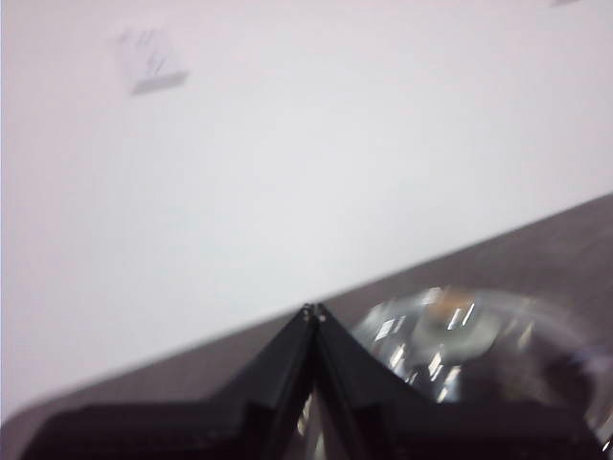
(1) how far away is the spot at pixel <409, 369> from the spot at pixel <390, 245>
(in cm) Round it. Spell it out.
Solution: forty-seven centimetres
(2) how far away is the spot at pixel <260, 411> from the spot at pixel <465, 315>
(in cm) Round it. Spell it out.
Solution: thirty-three centimetres
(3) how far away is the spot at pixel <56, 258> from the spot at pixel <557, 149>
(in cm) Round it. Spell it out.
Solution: one hundred three centimetres
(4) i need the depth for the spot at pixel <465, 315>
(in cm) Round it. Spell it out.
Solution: thirty-seven centimetres
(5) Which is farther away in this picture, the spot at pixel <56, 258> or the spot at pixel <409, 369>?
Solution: the spot at pixel <56, 258>
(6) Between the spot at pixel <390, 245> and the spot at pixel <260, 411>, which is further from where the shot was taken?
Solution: the spot at pixel <390, 245>
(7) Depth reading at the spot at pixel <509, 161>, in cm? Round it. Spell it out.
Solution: ninety-five centimetres
